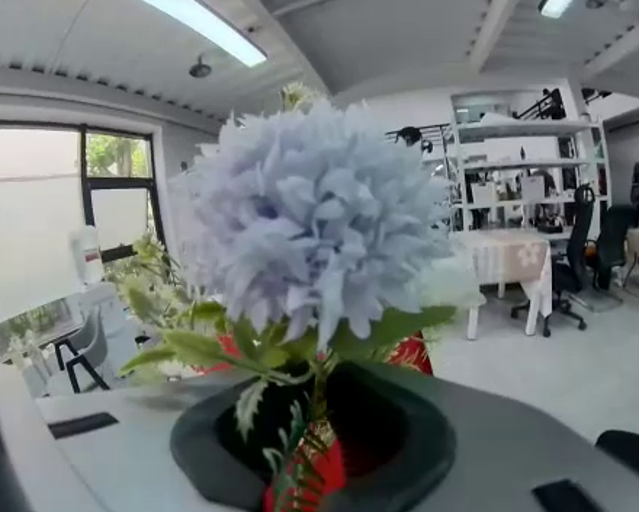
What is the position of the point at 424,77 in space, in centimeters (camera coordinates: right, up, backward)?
(136.3, 230.1, -220.0)

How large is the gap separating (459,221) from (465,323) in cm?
145.2

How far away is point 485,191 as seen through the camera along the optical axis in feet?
6.21

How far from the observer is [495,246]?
1.27 meters

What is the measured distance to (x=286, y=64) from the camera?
2.03 m

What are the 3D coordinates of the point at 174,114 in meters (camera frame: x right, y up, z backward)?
(-1.951, 1.889, -2.328)

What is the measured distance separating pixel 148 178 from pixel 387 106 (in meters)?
7.75

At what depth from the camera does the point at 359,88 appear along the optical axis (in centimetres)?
248.9

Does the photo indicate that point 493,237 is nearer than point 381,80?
Yes

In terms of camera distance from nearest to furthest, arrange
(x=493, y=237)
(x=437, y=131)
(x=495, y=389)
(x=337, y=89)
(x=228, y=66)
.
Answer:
(x=495, y=389)
(x=493, y=237)
(x=228, y=66)
(x=337, y=89)
(x=437, y=131)

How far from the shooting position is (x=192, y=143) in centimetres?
275.3

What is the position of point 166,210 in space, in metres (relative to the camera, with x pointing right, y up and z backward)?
(-2.004, 0.587, -2.511)

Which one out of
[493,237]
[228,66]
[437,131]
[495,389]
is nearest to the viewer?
[495,389]

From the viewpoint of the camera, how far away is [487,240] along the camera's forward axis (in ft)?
4.75

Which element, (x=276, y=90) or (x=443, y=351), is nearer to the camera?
(x=443, y=351)

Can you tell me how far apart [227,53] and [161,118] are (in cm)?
130.0

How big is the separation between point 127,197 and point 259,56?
7.494 ft

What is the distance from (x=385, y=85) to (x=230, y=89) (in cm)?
203.5

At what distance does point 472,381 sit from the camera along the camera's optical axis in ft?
3.73

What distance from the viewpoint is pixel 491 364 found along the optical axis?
1215 mm

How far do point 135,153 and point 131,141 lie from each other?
0.17 m

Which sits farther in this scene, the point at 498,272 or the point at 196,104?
the point at 196,104

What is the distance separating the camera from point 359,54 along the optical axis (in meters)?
1.91
